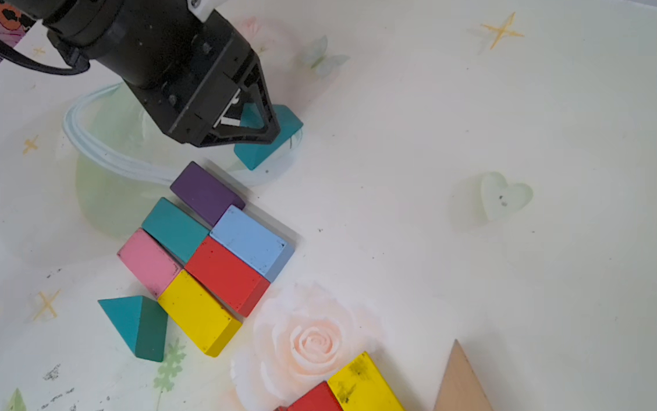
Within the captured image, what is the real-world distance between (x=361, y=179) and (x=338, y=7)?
0.17 metres

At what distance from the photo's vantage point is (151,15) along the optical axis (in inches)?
8.74

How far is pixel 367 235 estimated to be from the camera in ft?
0.91

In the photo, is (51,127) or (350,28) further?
(51,127)

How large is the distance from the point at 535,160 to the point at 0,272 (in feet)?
1.50

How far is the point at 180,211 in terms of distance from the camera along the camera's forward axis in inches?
12.21

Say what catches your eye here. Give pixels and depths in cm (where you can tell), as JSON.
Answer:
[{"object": "teal triangle", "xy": [136, 325], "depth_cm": 26.2}, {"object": "clear plastic dish", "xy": [99, 147]}, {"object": "tan triangle", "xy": [471, 404], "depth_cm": 19.1}]

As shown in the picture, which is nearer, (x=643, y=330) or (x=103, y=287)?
(x=643, y=330)

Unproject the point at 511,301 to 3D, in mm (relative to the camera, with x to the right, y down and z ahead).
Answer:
(112, 56, 234)

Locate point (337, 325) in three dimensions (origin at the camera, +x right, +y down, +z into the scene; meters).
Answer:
(0.006, 0.076, 0.253)

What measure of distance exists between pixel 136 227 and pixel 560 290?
322 millimetres

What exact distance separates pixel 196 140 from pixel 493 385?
226 millimetres

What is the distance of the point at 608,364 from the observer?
206mm

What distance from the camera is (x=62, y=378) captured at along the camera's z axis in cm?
29.0

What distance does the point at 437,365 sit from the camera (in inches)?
8.92

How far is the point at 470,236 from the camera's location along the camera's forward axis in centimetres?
25.9

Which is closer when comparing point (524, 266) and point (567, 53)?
point (524, 266)

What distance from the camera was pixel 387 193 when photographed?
28.9cm
